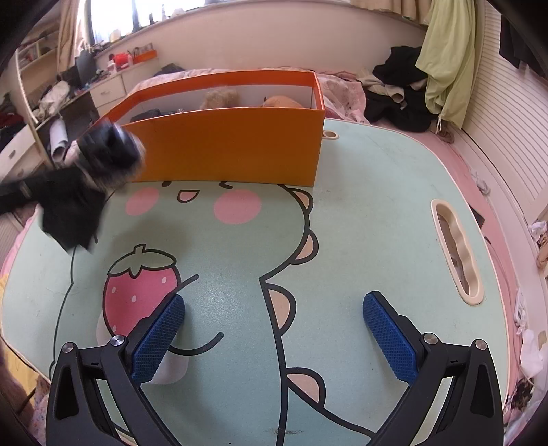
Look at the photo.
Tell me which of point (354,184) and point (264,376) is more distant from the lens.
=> Point (354,184)
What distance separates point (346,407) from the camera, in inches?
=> 3.0 inches
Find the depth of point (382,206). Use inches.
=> 6.1 inches
